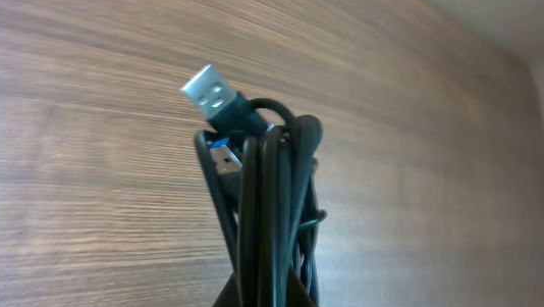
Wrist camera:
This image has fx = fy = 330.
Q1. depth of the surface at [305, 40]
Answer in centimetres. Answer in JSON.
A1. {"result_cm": 35.9}

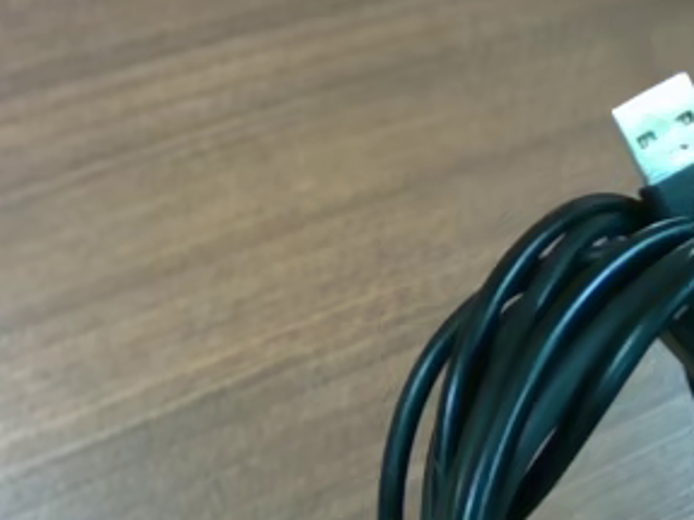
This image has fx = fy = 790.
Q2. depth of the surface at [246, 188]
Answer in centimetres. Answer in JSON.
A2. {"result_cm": 35.0}

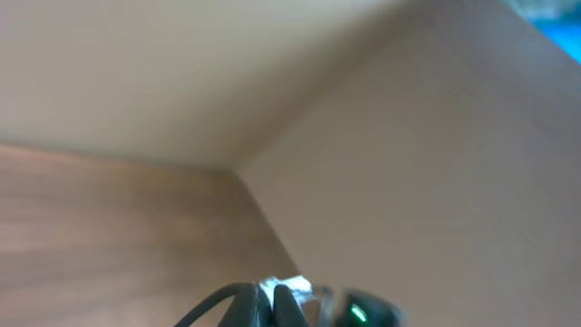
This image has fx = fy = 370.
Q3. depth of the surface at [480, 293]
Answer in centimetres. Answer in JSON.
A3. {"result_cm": 75.7}

